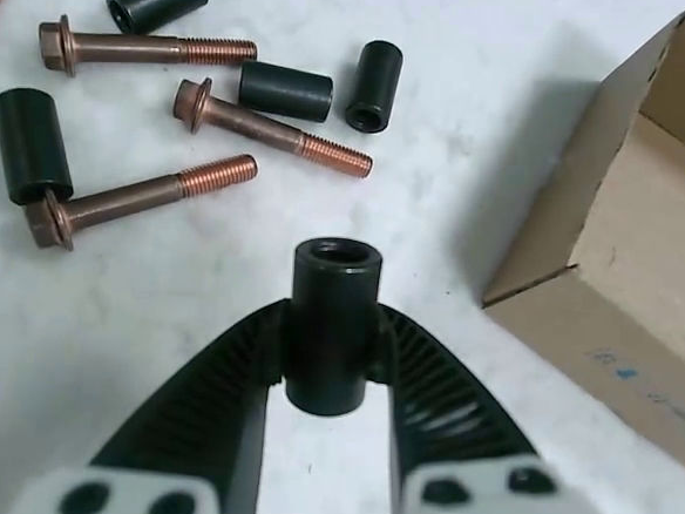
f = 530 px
**Question:** Range to the black sleeve at pixel 336,309, in centimeters?
**Answer:** 11.4 centimetres

**Question:** How far does the cardboard box at pixel 628,250 lie from the point of view of this shot, in centimeters?
**Answer:** 22.1 centimetres

**Question:** Do you think the spot at 40,412 or the spot at 479,122 is closer to the camera?
**Answer:** The spot at 40,412

**Question:** Guess how far the spot at 419,281 is from the lens. Report lengths in centimeters.
**Answer:** 19.6 centimetres

**Question:** distance from the black sleeve at pixel 336,309 to the cardboard box at pixel 628,250, in centimeters?
**Answer:** 16.3 centimetres

**Question:** Say the depth of the spot at 217,112. Report lengths in centimeters.
**Answer:** 18.6 centimetres

**Question:** Find the distance between the spot at 209,249 and the camera. Report lengths in centimeters.
**Answer:** 18.0 centimetres

